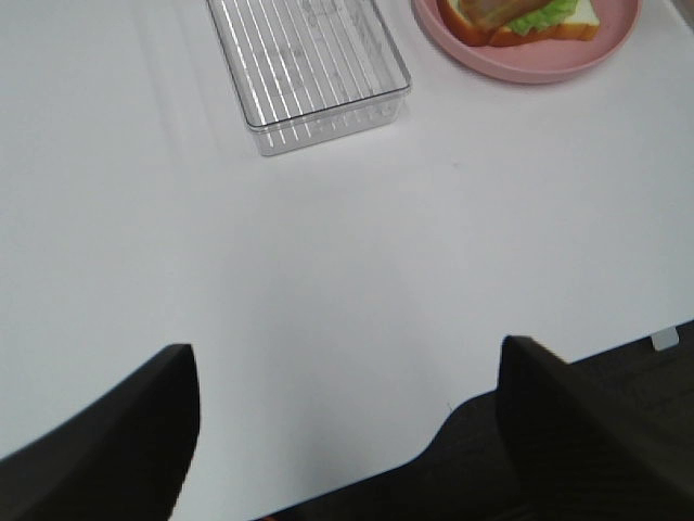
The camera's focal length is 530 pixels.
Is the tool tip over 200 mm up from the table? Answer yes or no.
yes
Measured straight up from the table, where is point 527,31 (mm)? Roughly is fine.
29
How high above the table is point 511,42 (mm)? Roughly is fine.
15
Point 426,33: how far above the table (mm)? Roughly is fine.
0
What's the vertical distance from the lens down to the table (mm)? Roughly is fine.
386
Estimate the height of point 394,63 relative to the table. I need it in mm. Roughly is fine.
37
